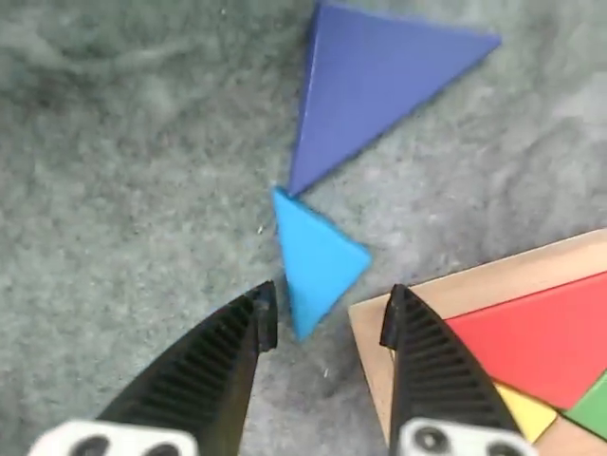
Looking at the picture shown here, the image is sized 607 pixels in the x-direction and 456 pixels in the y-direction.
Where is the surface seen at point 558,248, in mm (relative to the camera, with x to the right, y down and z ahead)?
(80, 8, 133)

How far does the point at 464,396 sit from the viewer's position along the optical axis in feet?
0.28

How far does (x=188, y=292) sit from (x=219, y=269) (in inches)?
0.47

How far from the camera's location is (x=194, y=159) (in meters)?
0.12

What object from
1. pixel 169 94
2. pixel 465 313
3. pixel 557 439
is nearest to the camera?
pixel 169 94

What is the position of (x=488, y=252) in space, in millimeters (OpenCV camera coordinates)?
(60, 9, 137)

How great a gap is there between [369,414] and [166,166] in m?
0.11

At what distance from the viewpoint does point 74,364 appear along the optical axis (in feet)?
0.44

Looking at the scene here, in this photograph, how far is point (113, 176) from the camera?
0.12m

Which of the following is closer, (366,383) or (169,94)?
(169,94)

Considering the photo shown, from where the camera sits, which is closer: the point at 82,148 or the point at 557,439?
the point at 82,148

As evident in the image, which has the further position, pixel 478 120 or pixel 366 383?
pixel 366 383

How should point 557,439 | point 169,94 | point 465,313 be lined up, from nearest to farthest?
point 169,94, point 465,313, point 557,439

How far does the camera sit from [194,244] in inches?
4.98

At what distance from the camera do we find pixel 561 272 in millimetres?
132

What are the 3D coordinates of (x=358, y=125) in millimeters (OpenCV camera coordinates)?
(16, -25, 113)

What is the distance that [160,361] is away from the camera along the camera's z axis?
91 millimetres

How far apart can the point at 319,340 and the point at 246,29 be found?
95 mm

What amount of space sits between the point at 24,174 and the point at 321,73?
0.273 ft

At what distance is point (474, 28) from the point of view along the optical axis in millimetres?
115

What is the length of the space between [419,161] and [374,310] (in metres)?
0.05

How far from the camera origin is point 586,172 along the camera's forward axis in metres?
0.13
